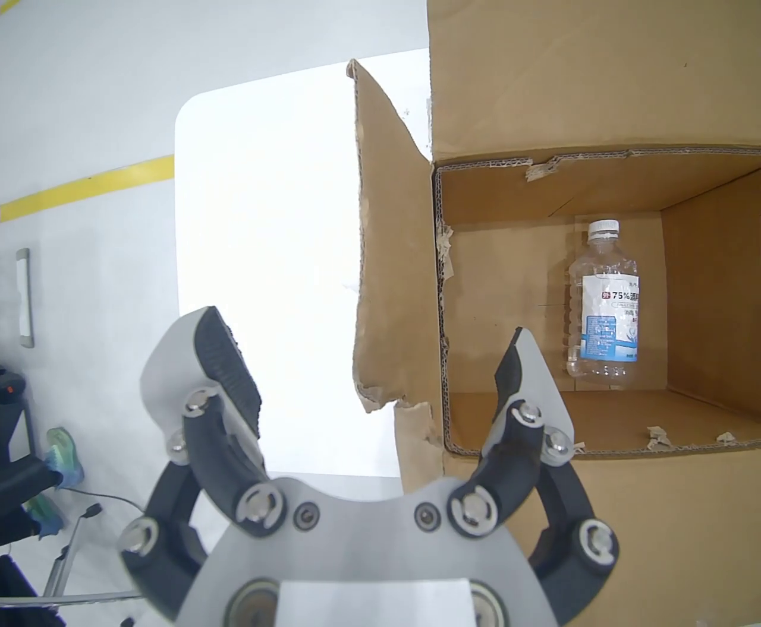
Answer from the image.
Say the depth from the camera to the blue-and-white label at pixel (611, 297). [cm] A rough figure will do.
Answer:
Close to 29 centimetres.
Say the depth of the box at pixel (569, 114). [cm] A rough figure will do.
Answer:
Close to 19 centimetres.
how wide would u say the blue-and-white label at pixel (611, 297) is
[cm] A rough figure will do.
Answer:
It's about 6 centimetres across.
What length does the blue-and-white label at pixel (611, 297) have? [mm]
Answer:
Somewhere around 92 millimetres.
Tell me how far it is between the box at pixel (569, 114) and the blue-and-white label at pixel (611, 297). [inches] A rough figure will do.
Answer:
8 inches or so.
